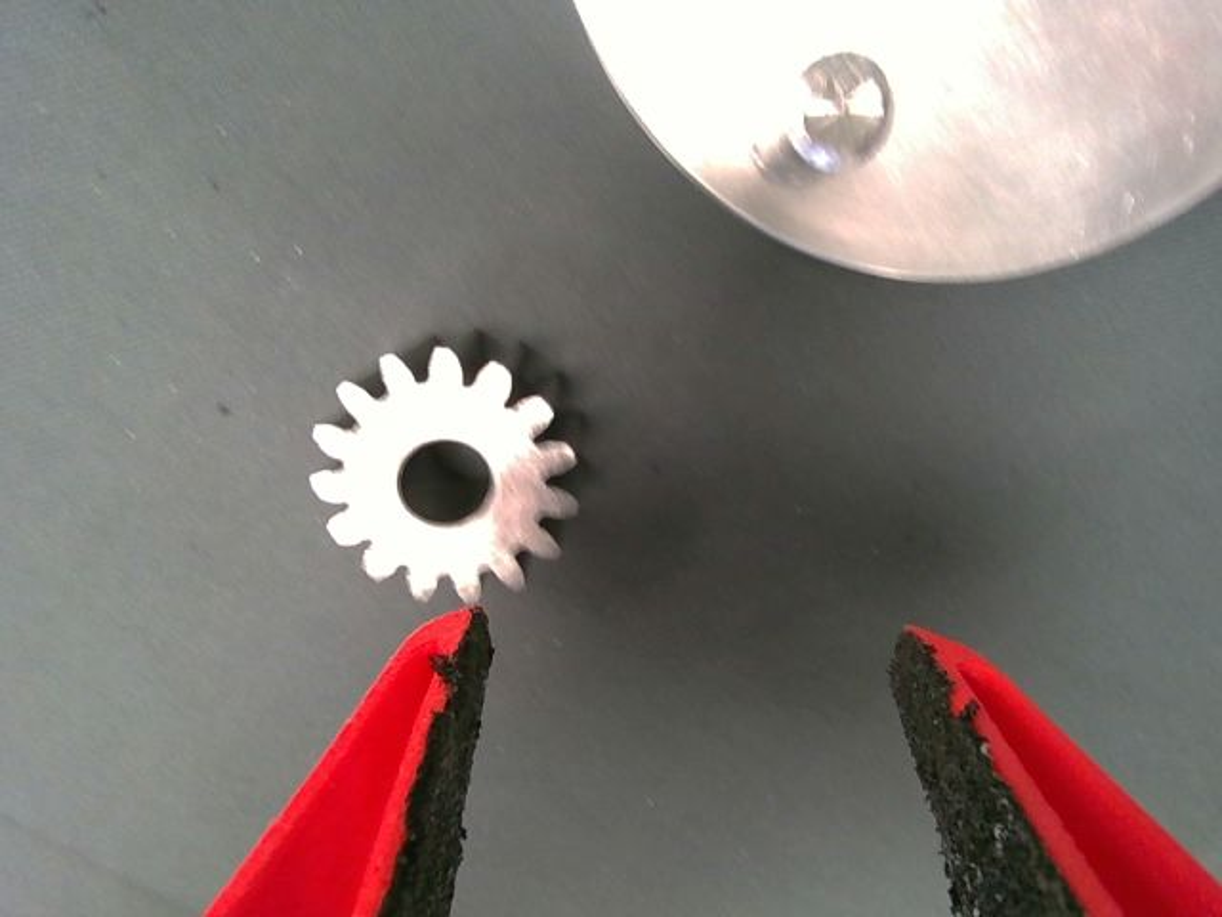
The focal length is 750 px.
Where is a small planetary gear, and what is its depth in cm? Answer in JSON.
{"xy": [434, 411], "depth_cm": 11.5}
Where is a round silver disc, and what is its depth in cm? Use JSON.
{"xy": [936, 138], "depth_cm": 11.7}
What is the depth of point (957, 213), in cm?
12.1
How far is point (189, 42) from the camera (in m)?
0.12
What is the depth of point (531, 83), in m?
0.12
